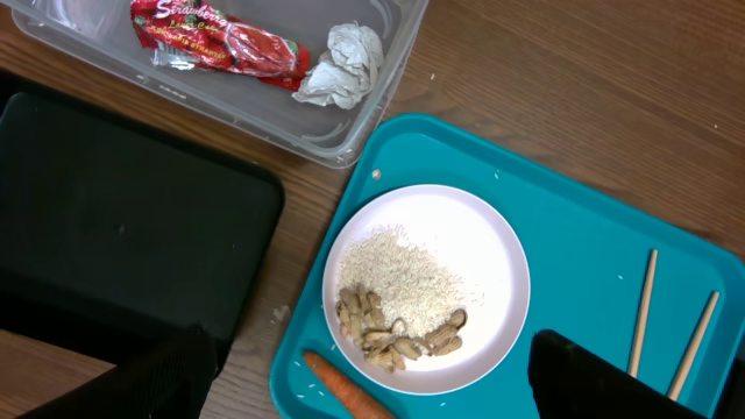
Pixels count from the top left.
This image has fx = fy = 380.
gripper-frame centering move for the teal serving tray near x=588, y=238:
right 210 millimeters and down 113 millimeters
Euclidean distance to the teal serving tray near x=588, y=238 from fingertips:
344 millimeters
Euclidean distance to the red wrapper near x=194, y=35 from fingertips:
307 millimeters
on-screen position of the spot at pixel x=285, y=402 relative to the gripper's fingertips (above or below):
below
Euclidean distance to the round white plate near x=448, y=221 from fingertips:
265 millimeters
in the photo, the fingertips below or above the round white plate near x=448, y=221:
below
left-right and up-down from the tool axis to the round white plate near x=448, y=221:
right 69 millimeters and down 91 millimeters
